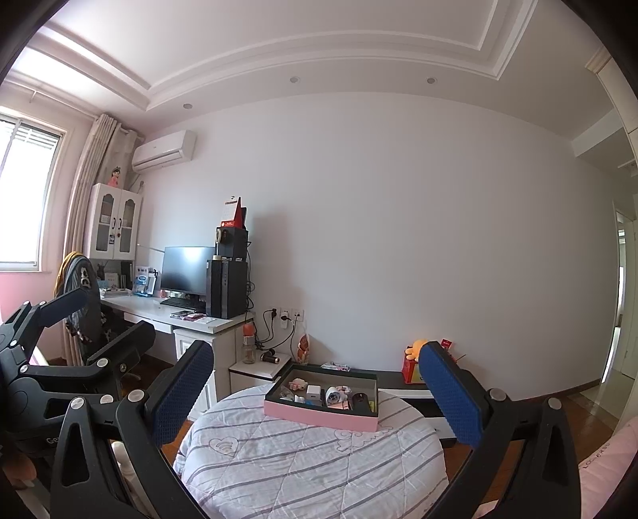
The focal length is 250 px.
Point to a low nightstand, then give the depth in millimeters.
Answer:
(260,369), 1433 millimeters

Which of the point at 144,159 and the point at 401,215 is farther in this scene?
the point at 144,159

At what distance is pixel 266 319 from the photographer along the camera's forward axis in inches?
68.42

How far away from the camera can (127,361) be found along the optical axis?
100 millimetres

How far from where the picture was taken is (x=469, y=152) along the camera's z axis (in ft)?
4.869

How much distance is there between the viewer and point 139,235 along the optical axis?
205.8 centimetres

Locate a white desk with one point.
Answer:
(149, 309)

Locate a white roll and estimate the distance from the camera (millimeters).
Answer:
(332, 395), 620 millimeters

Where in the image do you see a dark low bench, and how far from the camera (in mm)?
(398, 381), 1394 mm

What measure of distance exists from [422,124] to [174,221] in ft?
7.494

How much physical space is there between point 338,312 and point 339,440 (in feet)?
3.963

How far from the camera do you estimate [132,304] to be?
1.536 m

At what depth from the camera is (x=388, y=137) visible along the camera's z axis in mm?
1610

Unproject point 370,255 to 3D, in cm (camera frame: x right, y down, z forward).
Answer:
(37.7, -12.3, 162.3)

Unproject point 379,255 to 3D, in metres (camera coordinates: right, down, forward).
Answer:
(0.436, -0.120, 1.612)

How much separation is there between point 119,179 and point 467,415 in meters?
2.927

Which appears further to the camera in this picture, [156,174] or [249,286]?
[156,174]

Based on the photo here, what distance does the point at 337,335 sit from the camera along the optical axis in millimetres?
1651

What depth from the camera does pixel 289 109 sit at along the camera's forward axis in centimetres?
176.6

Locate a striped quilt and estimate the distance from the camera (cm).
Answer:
(311, 459), 38.7 cm

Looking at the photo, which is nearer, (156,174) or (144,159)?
(144,159)

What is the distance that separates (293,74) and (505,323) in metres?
2.508
